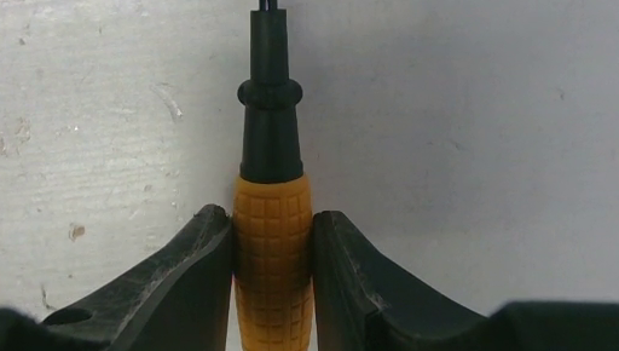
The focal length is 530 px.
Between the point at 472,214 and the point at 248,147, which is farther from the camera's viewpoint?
the point at 472,214

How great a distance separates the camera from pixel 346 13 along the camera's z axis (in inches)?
5.52

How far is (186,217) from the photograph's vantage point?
0.525 ft

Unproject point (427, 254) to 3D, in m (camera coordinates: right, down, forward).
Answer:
(0.038, 0.025, 0.172)

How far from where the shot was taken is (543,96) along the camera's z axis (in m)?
0.154

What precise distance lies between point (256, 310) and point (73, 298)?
0.227 feet

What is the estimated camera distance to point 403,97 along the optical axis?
0.151m

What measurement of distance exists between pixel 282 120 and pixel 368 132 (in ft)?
0.117

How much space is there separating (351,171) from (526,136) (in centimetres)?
5.3

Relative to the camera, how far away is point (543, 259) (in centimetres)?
17.7

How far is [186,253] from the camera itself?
0.103m

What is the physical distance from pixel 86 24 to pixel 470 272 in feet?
0.458

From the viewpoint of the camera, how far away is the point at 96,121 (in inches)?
5.74

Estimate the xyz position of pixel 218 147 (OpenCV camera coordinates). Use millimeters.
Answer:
(-27, -8, 152)

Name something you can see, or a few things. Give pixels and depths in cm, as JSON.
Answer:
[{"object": "screwdriver", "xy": [271, 262], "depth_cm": 13.5}]

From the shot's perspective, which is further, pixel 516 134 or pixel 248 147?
pixel 516 134

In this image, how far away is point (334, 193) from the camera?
6.33 inches
